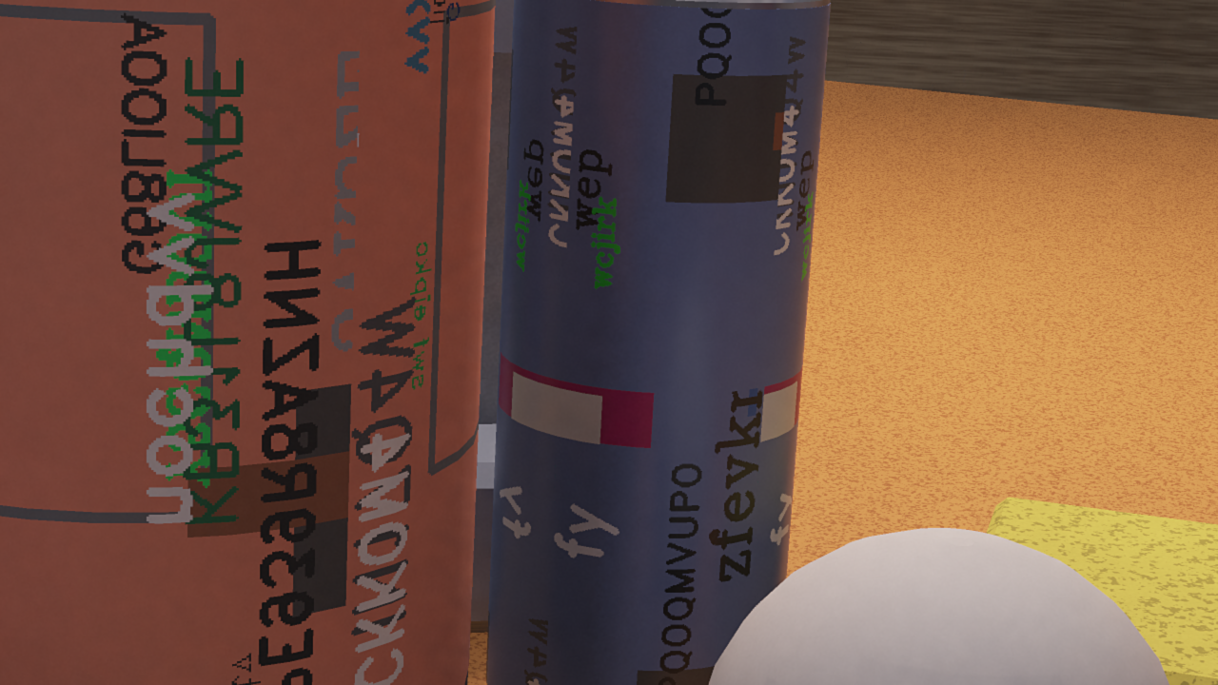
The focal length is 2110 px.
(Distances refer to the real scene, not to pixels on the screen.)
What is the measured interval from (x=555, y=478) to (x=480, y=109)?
0.102m

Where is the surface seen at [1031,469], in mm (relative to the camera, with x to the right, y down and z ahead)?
(109, 33, 547)

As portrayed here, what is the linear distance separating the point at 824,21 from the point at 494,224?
0.099 metres

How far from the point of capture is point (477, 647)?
0.410 meters

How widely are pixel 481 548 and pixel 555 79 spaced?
0.107 meters

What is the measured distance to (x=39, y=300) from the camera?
9.30 inches

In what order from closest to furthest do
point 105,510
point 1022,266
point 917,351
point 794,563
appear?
point 105,510 → point 794,563 → point 917,351 → point 1022,266

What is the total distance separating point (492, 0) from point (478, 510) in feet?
0.510

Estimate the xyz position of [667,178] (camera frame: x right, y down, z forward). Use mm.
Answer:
(9, -26, 337)

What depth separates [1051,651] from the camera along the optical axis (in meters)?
0.262

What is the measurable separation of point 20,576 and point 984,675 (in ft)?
0.379

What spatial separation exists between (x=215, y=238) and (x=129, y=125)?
1.6 cm

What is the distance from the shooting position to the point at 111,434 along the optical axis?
0.240 metres

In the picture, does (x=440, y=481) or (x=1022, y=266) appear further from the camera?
(x=1022, y=266)

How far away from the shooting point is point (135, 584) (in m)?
0.245

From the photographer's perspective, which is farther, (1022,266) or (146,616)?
(1022,266)

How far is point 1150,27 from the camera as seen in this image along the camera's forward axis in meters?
2.696

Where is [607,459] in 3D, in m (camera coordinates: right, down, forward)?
(0.000, 0.019, 0.349)

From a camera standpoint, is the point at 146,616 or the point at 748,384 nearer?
the point at 146,616

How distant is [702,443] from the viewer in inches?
13.74

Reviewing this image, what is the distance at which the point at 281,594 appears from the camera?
0.252 metres

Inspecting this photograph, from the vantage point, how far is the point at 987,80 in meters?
2.701

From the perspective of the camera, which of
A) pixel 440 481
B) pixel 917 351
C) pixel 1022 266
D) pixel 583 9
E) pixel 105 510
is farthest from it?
pixel 1022 266
